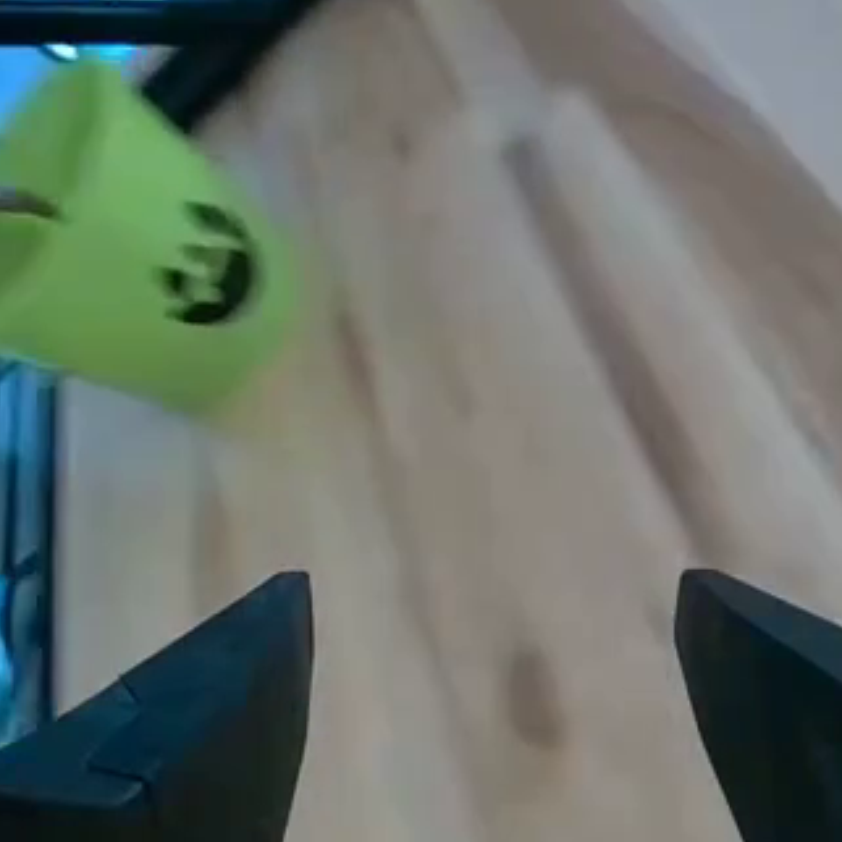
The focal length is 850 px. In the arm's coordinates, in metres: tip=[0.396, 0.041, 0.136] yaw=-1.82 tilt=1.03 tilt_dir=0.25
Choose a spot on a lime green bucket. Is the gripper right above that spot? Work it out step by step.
Lime green bucket: at (132, 292)
Spot straight below the gripper: (836, 753)
Offset right in the picture ≈ -0.213 m
Offset up in the picture ≈ 0.195 m
Picture right, in the arm's axes = (cos(yaw), sin(yaw)) = (cos(-1.82), sin(-1.82)) = (-0.247, -0.969)
Picture up, in the arm's axes = (-sin(yaw), cos(yaw)) = (0.969, -0.247)
Move = offset right * picture right + offset up * picture up = -0.213 * (-0.247, -0.969) + 0.195 * (0.969, -0.247) = (0.242, 0.158) m
New position = tip + move = (0.396, 0.041) + (0.242, 0.158) = (0.638, 0.199) m
Distance to move = sqrt(0.242^2 + 0.158^2) = 0.289 m
Lined up (within 0.02 m)? 0.289 >= 0.02, so no
